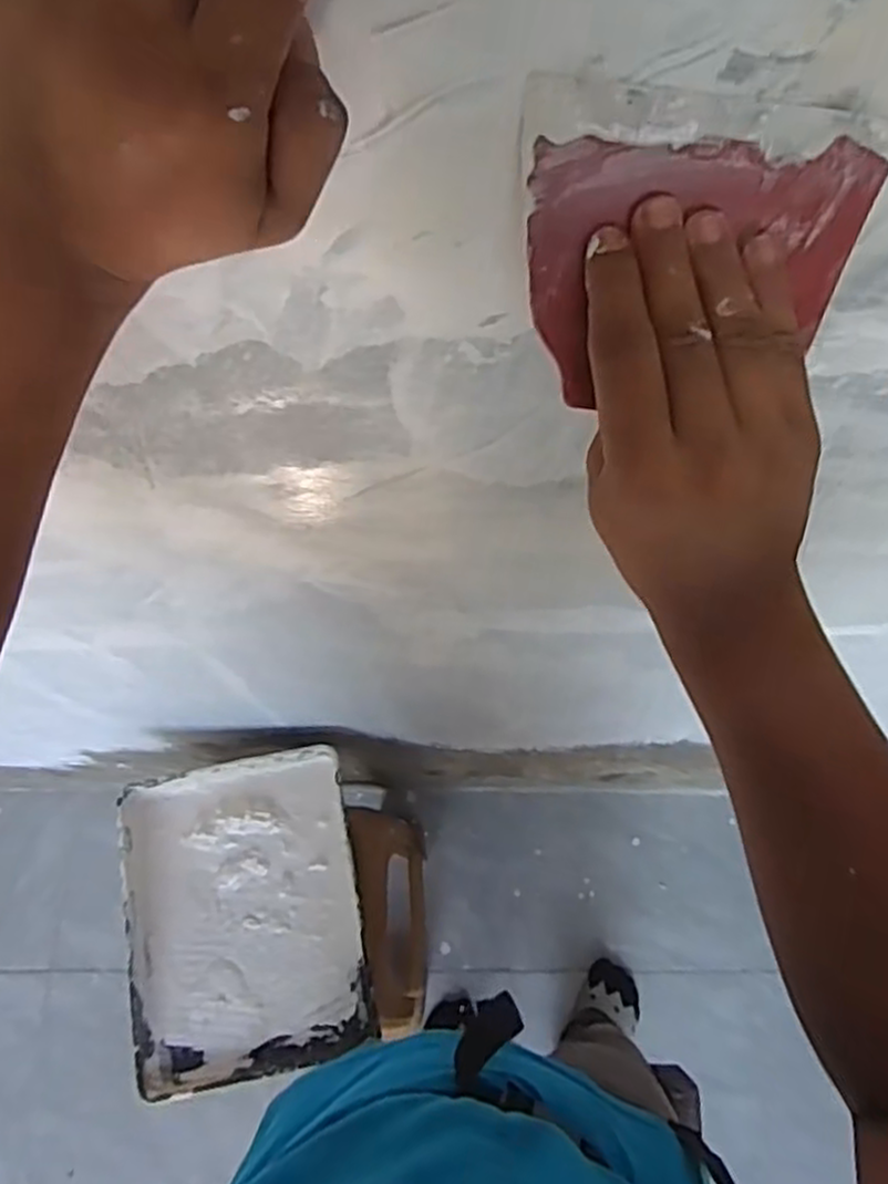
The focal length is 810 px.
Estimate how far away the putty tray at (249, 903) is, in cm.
100.1
